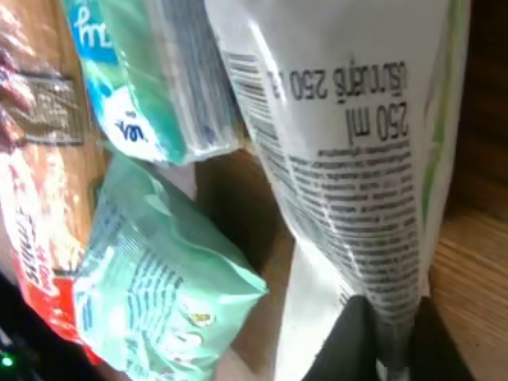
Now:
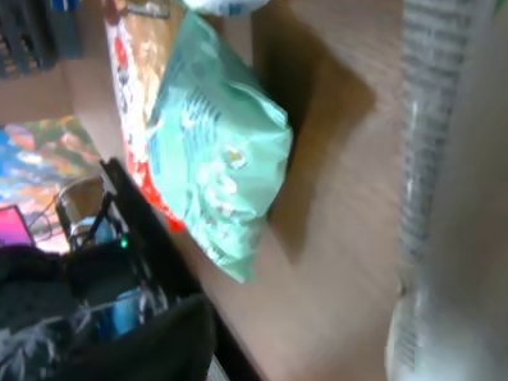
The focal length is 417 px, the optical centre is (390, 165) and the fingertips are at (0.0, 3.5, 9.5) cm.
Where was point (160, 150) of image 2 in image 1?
[94, 306]
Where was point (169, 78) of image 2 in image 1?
[104, 232]
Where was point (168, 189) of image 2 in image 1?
[102, 340]
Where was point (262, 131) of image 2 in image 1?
[236, 293]
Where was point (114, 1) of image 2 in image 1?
[5, 128]
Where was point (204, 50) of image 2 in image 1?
[149, 203]
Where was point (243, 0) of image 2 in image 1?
[200, 158]
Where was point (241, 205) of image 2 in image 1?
[203, 353]
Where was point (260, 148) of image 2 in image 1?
[231, 307]
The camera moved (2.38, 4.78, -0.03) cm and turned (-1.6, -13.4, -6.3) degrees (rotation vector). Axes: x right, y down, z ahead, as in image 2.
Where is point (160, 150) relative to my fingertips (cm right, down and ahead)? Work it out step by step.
In image 1: (94, 306)
Lens distortion: small
Without the rotation = (94, 306) rotated by (1.6, 13.4, 6.3) degrees = (212, 253)
Shift in y = 253 - 150 = 103 px
Pixels from centre = 253 - 165 = 88 px
Depth = (focal length * move down - pixels from centre * move ahead) / shift = (417 * 4.78 - 88 * (-0.03)) / 103 = (1993.26 - (-2.64)) / 103 = 1995.9 / 103 = 19.4 cm
Right of the camera = (x - centre x) * depth / focal length = (160 - 390) * 19.4 / 417 = -10.7 cm
Down from the camera = (y - centre y) * depth / focal length = (150 - 165) * 19.4 / 417 = -0.7 cm
Offset = (right, down, depth) - fingertips = (-10.7, -0.7, 19.4) - (0.0, 3.5, 9.5) = (-10.7, -4.2, 9.9) cm
Is that point where the fingertips would close? no
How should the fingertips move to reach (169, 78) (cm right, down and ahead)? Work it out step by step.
In image 1: (104, 232)
Lens distortion: small
Without the rotation = (104, 232) rotated by (1.6, 13.4, 6.3) degrees = (226, 190)
Shift in y = 190 - 78 = 112 px
Pixels from centre = 190 - 165 = 25 px
Depth = (focal length * move down - pixels from centre * move ahead) / shift = (417 * 4.78 - 25 * (-0.03)) / 112 = (1993.26 - (-0.75)) / 112 = 1994.01 / 112 = 17.8 cm
Right of the camera = (x - centre x) * depth / focal length = (169 - 390) * 17.8 / 417 = -9.4 cm
Down from the camera = (y - centre y) * depth / focal length = (78 - 165) * 17.8 / 417 = -3.7 cm
Offset = (right, down, depth) - fingertips = (-9.4, -3.7, 17.8) - (0.0, 3.5, 9.5) = (-9.4, -7.2, 8.3) cm
Is that point where the fingertips would close? no
